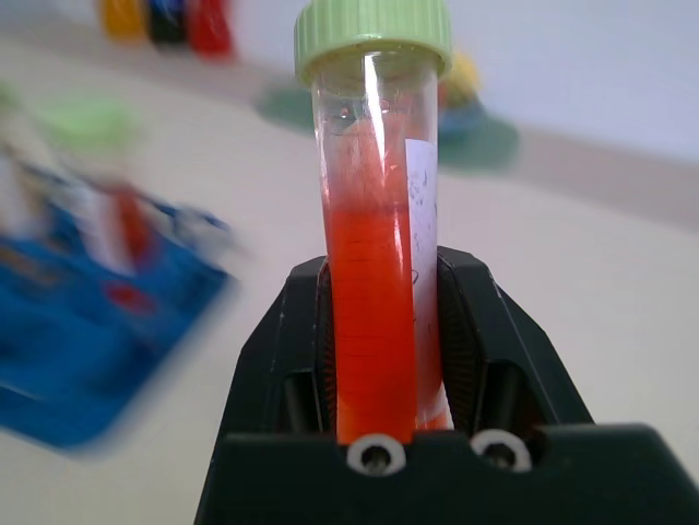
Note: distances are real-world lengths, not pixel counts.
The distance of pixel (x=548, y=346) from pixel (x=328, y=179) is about 0.051 metres.
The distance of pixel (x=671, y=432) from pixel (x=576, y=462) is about 0.242 metres.
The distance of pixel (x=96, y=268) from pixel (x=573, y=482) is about 0.239 metres.
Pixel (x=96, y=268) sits 0.228 metres from the camera.
